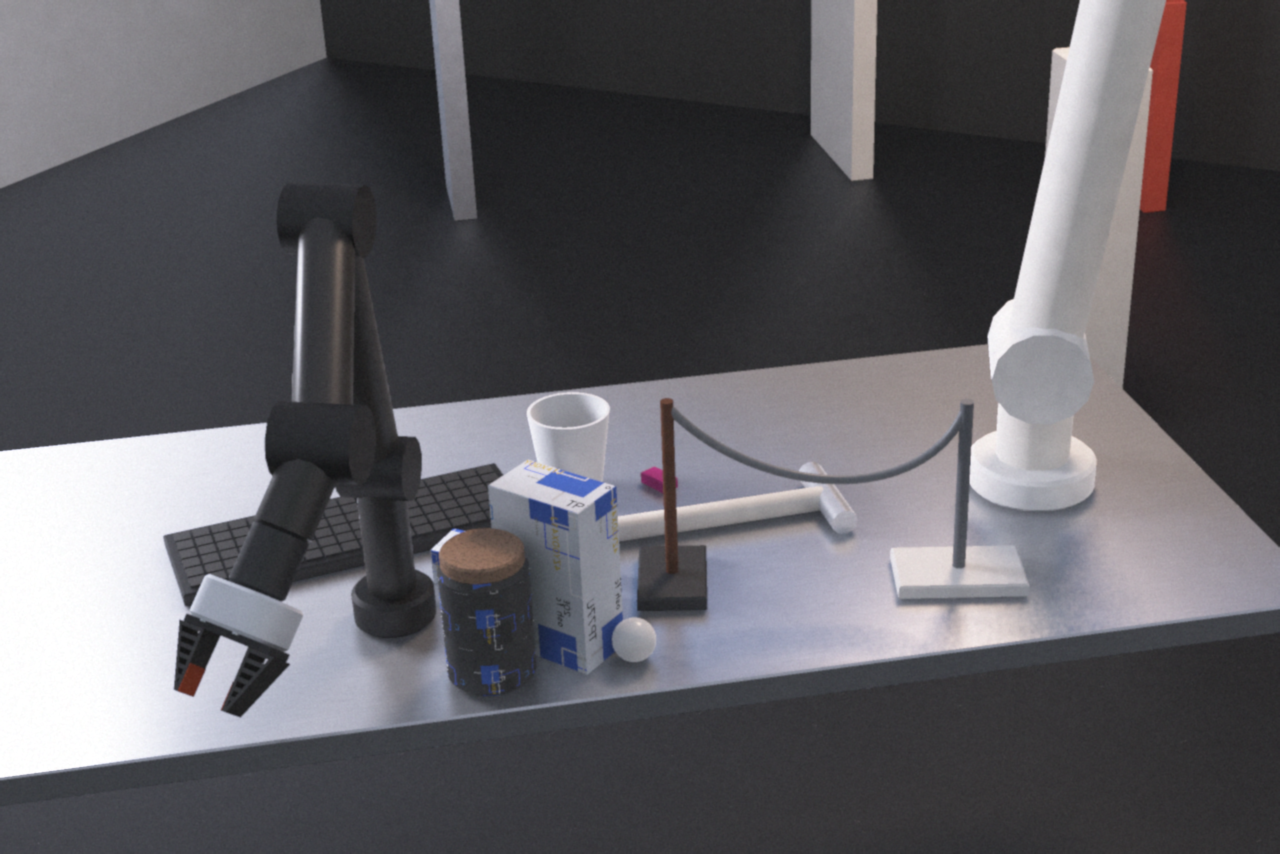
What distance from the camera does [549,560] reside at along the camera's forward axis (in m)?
1.547

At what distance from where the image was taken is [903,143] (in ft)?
15.903

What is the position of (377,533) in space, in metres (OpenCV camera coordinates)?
(-0.239, 0.097, 1.608)

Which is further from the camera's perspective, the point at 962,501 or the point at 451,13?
the point at 451,13

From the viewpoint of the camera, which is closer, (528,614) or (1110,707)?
(528,614)

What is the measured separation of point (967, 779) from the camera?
238.4cm

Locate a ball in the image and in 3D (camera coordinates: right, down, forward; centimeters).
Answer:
[634,639], at (-0.5, 18.9, 157.1)

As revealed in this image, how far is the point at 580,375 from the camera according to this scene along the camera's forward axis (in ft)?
11.750

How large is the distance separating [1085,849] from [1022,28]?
9.724 feet

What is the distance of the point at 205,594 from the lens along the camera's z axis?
1268 millimetres

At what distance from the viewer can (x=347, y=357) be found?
52.77 inches

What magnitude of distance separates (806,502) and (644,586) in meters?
0.223

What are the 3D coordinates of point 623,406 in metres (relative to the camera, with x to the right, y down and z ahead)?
(-0.019, -0.024, 2.064)

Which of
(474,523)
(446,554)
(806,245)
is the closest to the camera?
(446,554)

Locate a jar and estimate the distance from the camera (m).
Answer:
[486,612], 1.510 m

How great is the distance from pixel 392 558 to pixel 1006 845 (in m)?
1.035

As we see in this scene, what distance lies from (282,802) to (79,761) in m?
0.930

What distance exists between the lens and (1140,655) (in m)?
2.629

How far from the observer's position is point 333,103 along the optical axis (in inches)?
212.77
